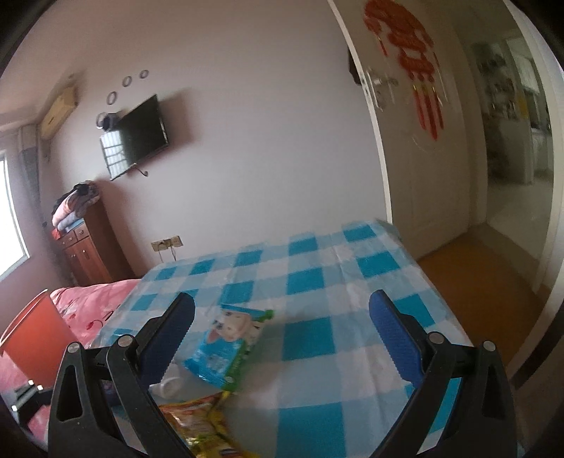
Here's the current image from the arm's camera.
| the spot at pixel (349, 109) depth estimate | 1173 mm. |
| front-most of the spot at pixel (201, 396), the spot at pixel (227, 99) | The spot at pixel (201, 396). |
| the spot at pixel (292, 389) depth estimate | 169 mm. |
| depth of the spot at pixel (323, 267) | 346 mm. |
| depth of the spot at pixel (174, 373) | 204 mm. |
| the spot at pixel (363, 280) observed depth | 288 mm. |
